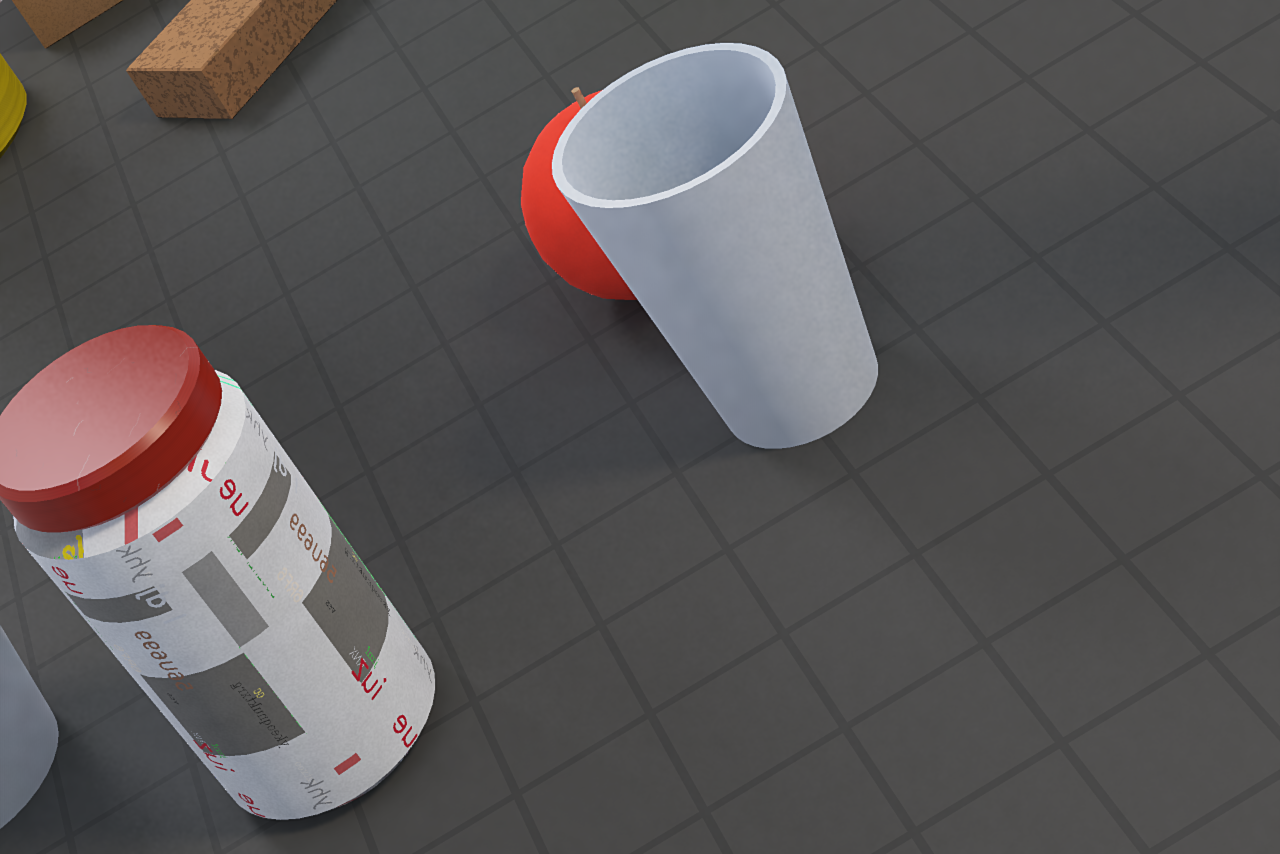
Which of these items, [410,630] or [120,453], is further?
[410,630]

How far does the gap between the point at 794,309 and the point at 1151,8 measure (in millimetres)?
198

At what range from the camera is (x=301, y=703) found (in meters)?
0.621

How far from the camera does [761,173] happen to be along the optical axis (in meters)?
0.620

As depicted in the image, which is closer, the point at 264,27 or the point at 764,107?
the point at 764,107

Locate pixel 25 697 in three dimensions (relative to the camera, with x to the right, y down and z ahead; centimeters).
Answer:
(-18.3, 8.0, 70.7)

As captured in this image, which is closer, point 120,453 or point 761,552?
point 120,453

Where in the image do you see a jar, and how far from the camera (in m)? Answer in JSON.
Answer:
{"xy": [212, 571], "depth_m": 0.591}

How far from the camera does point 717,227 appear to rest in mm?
622

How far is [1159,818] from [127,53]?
26.60 inches

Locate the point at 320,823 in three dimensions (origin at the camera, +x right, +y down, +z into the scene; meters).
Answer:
(-0.087, 0.108, 0.650)

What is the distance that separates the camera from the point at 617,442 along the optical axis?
28.24 inches

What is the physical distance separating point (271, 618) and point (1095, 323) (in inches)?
9.57

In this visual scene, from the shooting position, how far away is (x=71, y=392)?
0.601m

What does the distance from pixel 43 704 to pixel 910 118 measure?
331 millimetres

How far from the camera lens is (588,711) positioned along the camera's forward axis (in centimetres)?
63.9

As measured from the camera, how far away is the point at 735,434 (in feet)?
2.279

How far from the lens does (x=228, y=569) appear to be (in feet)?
1.947
